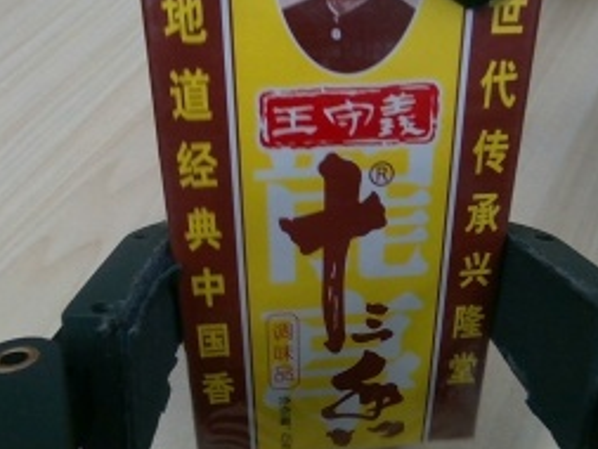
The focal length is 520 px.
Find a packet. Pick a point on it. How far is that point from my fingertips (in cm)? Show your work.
Where the fingertips would meet: pixel (334, 258), depth ~ 11.4 cm
Packet: pixel (341, 88), depth ~ 7.4 cm
Forward = object depth - fingertip depth = 7.4 - 11.4 = -4.0 cm
Right of the fingertips ~ -0.2 cm
Down from the fingertips ~ -2.7 cm
Total distance = sqrt(forward**2 + right**2 + down**2) = sqrt((-4.0)**2 + (-0.2)**2 + (-2.7)**2) = 4.8 cm
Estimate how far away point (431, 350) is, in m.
0.09
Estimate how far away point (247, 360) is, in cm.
8.9
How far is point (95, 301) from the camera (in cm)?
6.7
